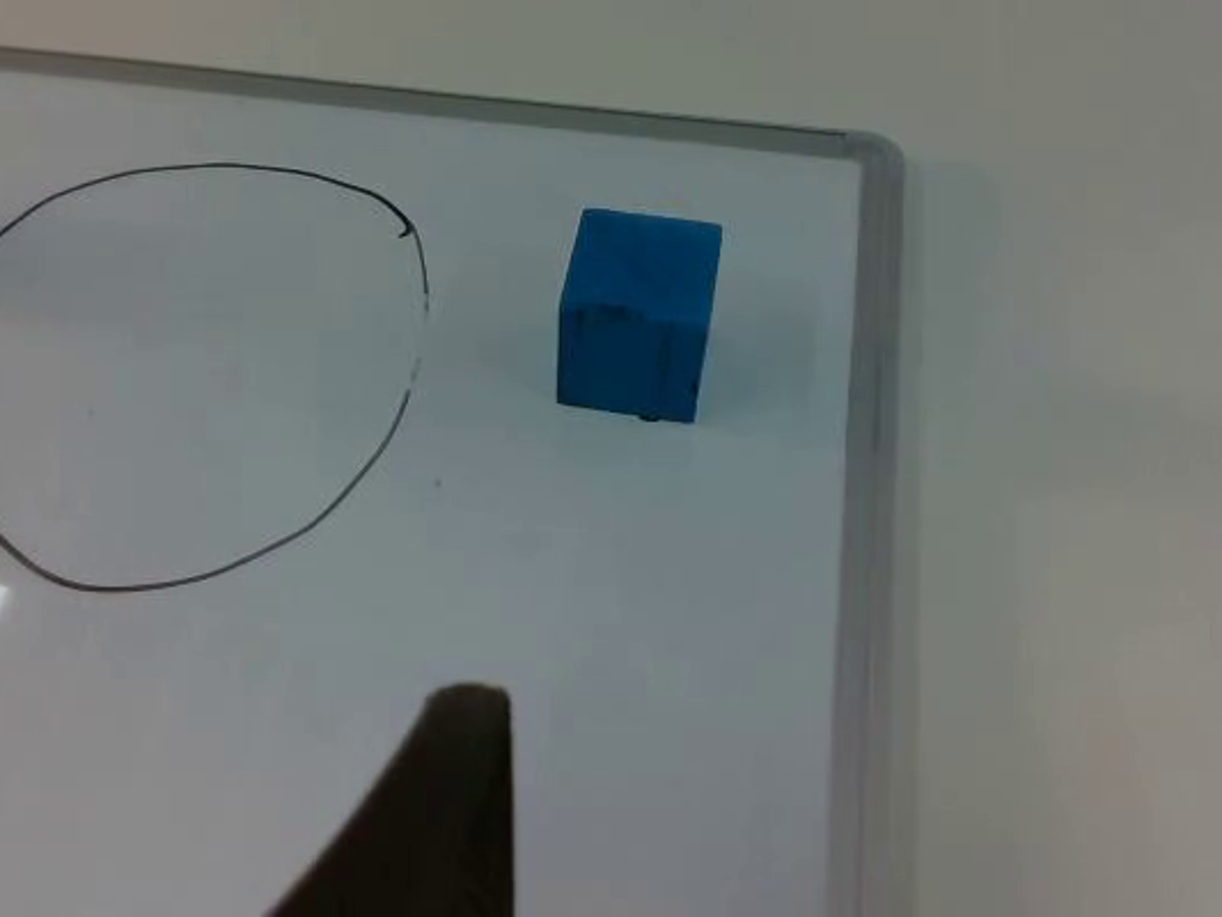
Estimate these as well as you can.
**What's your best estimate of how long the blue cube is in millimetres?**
70

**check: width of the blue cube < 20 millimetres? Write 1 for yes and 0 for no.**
0

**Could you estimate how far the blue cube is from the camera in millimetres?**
456

